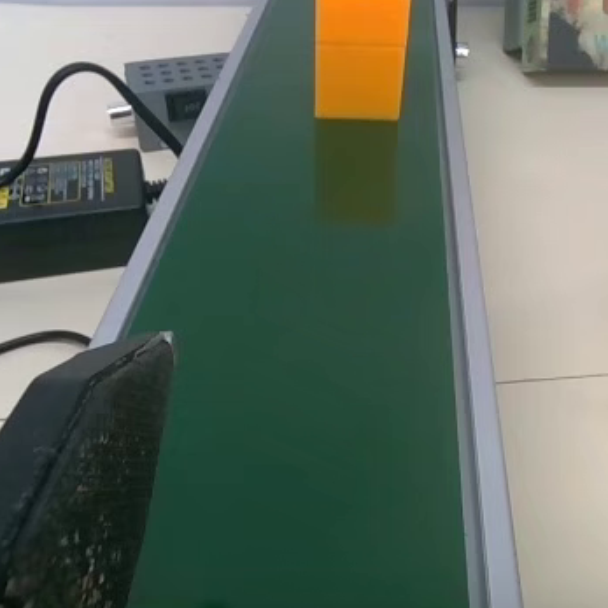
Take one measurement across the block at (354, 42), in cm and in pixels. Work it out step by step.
Actual span ≈ 3.2 cm
Edge pixels: (314, 42), (407, 42)
Apparent span = 407 − 314 = 93 px
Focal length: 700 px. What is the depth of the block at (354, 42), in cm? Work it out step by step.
Distance from the camera = focal length × actual span ÷ apparent span = 700 × 3.2 ÷ 93 = 24.1 cm
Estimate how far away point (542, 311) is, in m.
0.287
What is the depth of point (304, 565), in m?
0.124
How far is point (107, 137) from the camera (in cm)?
38.7
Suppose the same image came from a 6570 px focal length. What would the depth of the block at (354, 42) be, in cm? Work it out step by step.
Distance from the camera = focal length × actual span ÷ apparent span = 6570 × 3.2 ÷ 93 = 226.1 cm
